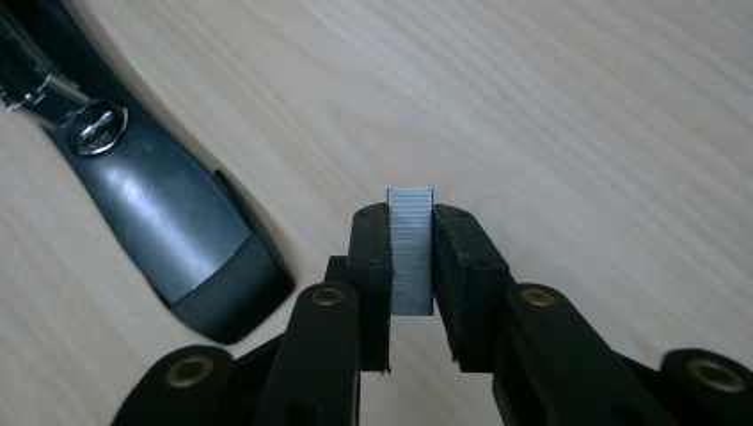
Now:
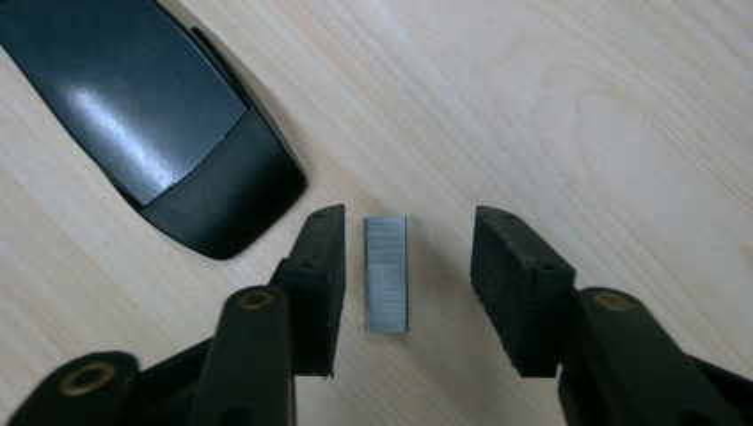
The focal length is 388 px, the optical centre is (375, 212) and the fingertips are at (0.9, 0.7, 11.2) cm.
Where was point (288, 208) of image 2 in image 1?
[279, 304]
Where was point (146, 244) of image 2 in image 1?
[170, 331]
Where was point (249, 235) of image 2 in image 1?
[249, 325]
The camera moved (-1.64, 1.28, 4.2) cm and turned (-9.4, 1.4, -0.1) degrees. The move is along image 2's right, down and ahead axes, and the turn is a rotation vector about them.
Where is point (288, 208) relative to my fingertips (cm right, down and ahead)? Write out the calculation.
Match in image 1: (279, 304)
Lens distortion: small
With the camera's turn undone = (279, 304) rotated by (9.4, -1.4, 0.1) degrees = (271, 239)
Disparity in y = 239 - 208 = 31 px
Pixels from centre = 239 - 212 = 27 px
Depth = (focal length * move down - pixels from centre * move ahead) / disparity = (388 * 1.28 - 27 * 4.2) / 31 = (496.64 - 113.4) / 31 = 383.24 / 31 = 12.4 cm
Right of the camera = (x - centre x) * depth / focal length = (288 - 375) * 12.4 / 388 = -2.8 cm
Down from the camera = (y - centre y) * depth / focal length = (208 - 212) * 12.4 / 388 = -0.1 cm
From the fingertips = (right, down, depth) - fingertips = (-2.8, -0.1, 12.4) - (0.9, 0.7, 11.2) = (-3.7, -0.8, 1.2) cm
Would closing now pinch that exact spot? maybe
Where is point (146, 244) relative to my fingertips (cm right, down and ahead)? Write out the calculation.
Match in image 1: (170, 331)
Lens distortion: small, but the shift is too small to rely on once the turn is undone
Depth by eye ~ 12.7 cm
Right of the camera = (x - centre x) * depth / focal length = (146 - 375) * 12.7 / 388 = -7.5 cm
Down from the camera = (y - centre y) * depth / focal length = (244 - 212) * 12.7 / 388 = 1.0 cm
From the fingertips = (right, down, depth) - fingertips = (-7.5, 1.0, 12.7) - (0.9, 0.7, 11.2) = (-8.4, 0.3, 1.5) cm
Would closing now pinch that exact spot? no
